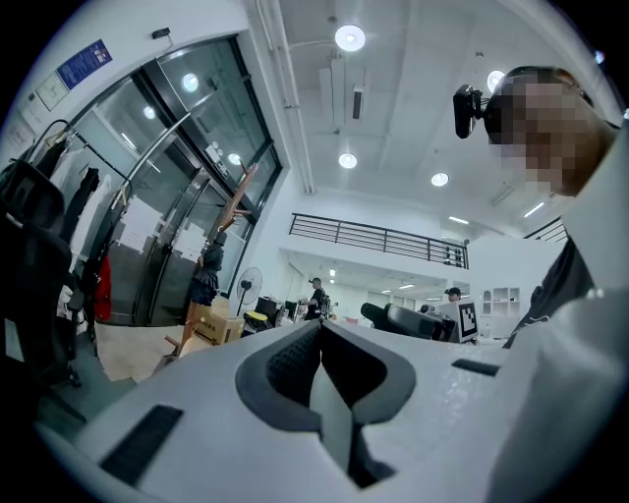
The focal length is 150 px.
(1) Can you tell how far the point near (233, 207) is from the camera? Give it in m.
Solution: 0.59
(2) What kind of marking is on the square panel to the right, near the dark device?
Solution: It has a blocky black-and-white pattern, like a printed visual marker.
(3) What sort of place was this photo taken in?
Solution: It was taken in a bright, high-ceilinged indoor workspace with white walls and glass doors.
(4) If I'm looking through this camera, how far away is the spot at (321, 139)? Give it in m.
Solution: 3.81
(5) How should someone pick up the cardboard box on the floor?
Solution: Lift it from underneath with both hands.
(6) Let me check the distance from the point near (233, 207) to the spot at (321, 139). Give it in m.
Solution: 4.51
